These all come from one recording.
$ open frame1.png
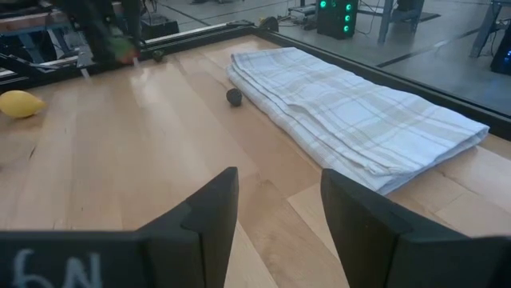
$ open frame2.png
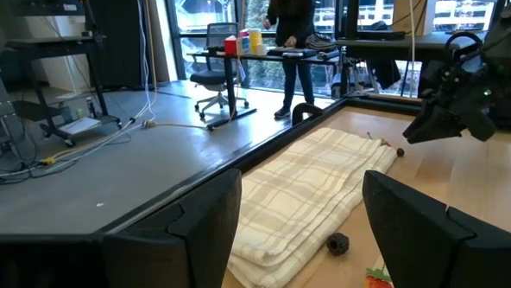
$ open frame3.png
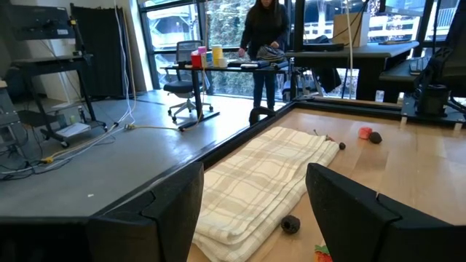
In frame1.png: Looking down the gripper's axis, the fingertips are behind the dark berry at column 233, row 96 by 29.4 cm.
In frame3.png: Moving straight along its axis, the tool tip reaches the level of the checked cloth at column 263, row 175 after 22.9 cm.
